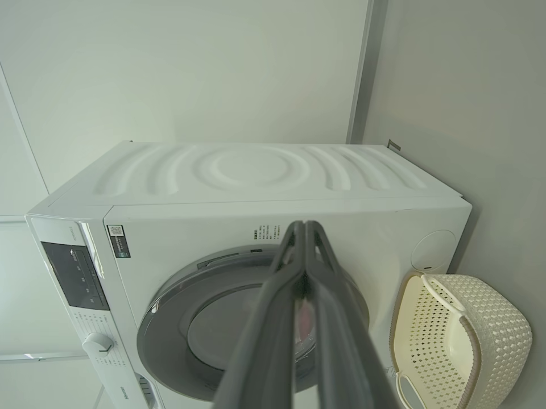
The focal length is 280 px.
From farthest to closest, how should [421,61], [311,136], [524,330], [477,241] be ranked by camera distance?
[311,136], [421,61], [477,241], [524,330]

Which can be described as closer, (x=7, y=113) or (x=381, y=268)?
(x=381, y=268)

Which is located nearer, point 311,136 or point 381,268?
point 381,268

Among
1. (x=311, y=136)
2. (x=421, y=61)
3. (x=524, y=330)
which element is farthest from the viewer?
(x=311, y=136)

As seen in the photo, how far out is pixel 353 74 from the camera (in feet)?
3.017

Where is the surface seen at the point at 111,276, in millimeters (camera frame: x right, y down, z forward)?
(-276, 125, 488)

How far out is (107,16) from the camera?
78.3 cm

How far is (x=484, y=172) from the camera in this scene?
49.6 cm

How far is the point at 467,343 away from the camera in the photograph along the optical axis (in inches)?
19.30

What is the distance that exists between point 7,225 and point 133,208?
82.9cm

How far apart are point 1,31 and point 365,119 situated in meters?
1.094

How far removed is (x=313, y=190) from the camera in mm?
551

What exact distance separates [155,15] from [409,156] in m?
0.793

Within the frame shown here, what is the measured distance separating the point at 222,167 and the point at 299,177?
0.175 metres

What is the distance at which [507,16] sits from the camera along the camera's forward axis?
461mm

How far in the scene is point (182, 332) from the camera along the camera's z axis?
0.569m

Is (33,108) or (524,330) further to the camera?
(33,108)

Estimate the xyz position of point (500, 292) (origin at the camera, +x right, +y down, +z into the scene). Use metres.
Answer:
(0.402, 0.155, 0.445)

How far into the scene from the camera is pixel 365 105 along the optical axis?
1.006m

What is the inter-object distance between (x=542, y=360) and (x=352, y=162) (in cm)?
52.3

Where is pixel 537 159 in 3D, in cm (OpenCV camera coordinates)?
(40.9, -7.2, 39.5)

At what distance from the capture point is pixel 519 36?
0.437 m

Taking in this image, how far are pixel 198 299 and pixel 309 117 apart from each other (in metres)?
0.707
